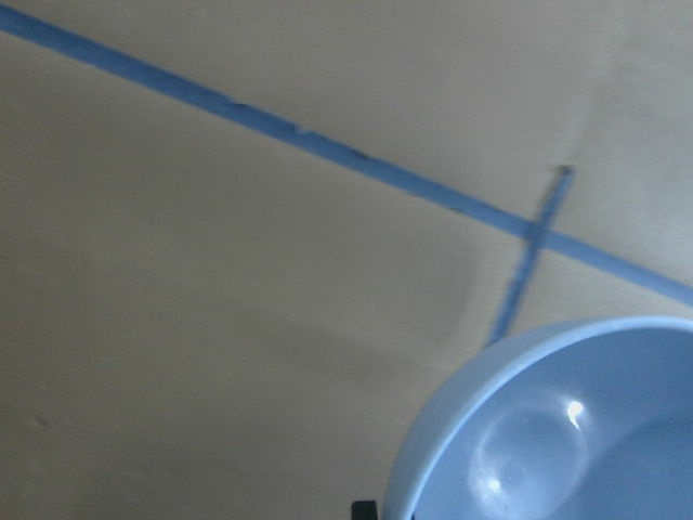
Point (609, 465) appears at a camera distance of 21.5 cm.
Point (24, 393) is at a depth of 22.0 cm.
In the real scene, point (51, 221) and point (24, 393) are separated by 7.7 cm, point to point.
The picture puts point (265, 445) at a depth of 24.4 cm.
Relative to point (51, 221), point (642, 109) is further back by 5.0 cm.
